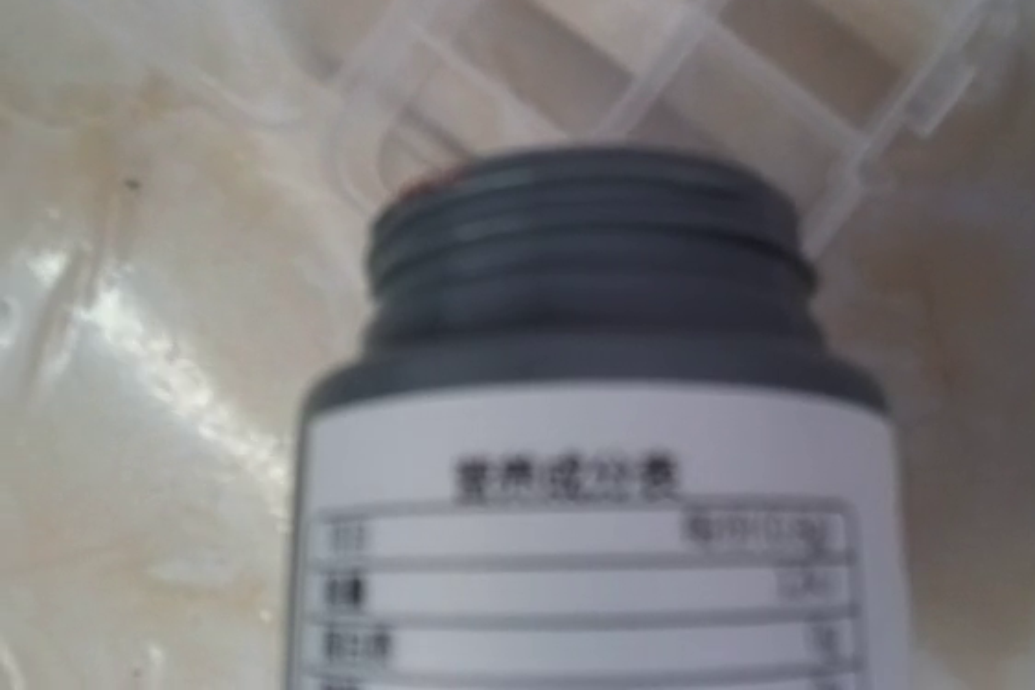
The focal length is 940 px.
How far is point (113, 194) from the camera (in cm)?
15.9
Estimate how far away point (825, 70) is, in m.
0.138
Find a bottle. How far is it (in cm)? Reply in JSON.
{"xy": [595, 468], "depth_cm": 5.5}
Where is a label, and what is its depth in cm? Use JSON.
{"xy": [555, 534], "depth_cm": 5.3}
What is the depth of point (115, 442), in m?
0.161
